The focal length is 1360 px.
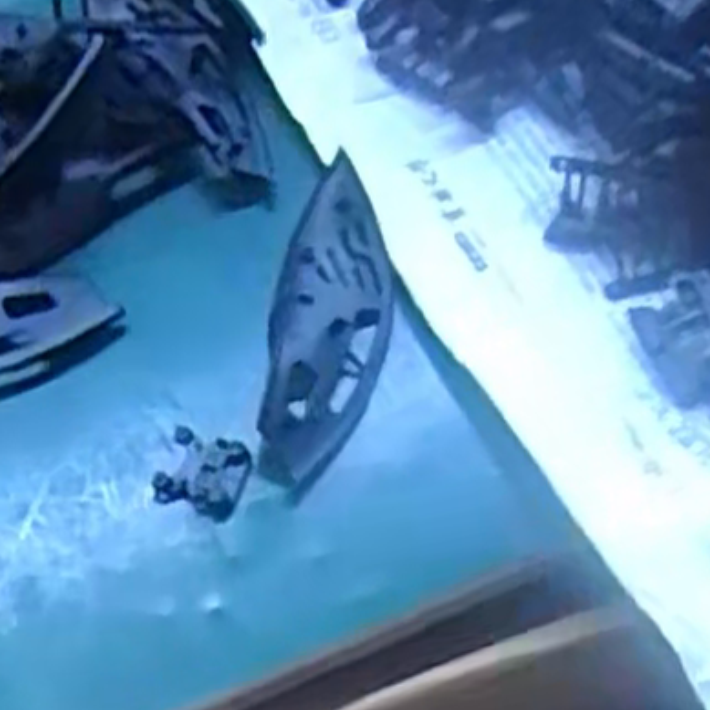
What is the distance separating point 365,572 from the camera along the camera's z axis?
15.19 inches

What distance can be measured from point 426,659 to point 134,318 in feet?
0.448

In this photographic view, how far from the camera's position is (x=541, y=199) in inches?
17.55

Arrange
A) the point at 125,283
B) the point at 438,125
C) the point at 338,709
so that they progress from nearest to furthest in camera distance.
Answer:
the point at 338,709 → the point at 125,283 → the point at 438,125

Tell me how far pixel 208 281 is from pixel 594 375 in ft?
0.393

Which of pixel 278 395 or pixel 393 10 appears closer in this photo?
pixel 278 395

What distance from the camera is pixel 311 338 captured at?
1.347 feet

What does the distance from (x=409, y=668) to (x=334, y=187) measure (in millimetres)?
151

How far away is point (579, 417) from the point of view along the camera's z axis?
0.400 m

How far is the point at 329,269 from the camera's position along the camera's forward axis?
1.399 feet

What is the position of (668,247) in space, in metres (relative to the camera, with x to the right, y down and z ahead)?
(0.098, -0.033, 0.436)

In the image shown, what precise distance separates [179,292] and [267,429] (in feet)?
0.187

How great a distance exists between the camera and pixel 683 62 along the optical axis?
0.450 m

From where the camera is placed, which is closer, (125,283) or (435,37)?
(125,283)

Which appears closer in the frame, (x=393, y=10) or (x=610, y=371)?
(x=610, y=371)

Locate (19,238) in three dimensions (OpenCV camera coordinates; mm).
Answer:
(-105, -36, 429)

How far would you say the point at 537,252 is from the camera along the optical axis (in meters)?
0.436

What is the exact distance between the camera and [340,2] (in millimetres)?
492

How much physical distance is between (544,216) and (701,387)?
0.076 metres

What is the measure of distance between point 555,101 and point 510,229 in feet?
0.156

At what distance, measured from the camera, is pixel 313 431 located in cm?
39.8

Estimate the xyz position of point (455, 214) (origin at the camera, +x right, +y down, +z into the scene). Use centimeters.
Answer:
(3.2, -4.5, 44.8)

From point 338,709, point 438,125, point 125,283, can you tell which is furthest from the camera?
point 438,125
